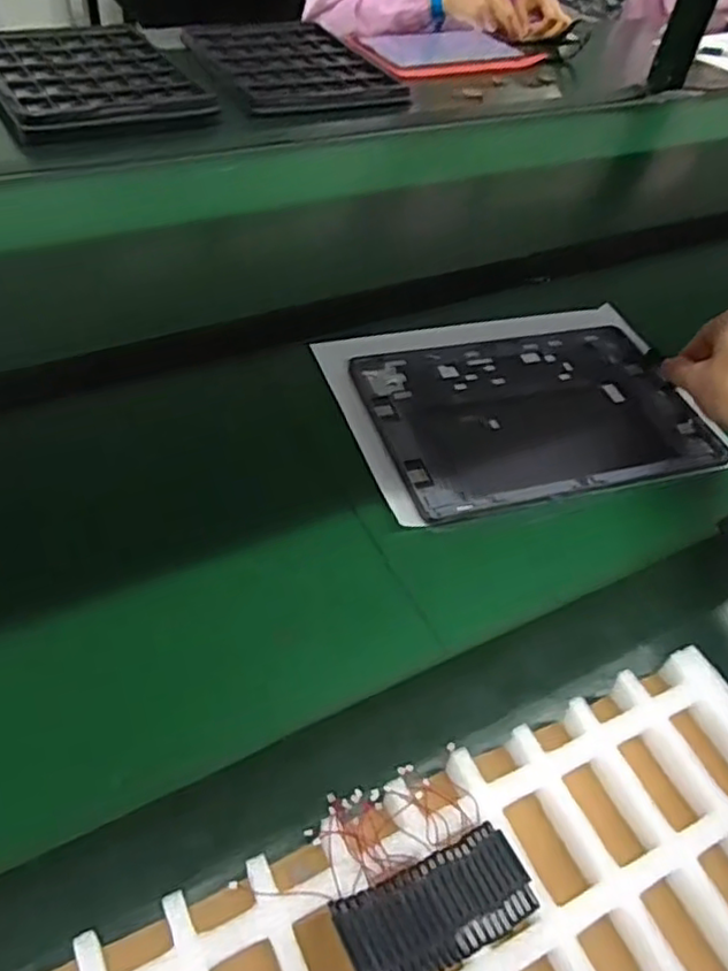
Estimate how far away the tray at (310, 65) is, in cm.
101.3
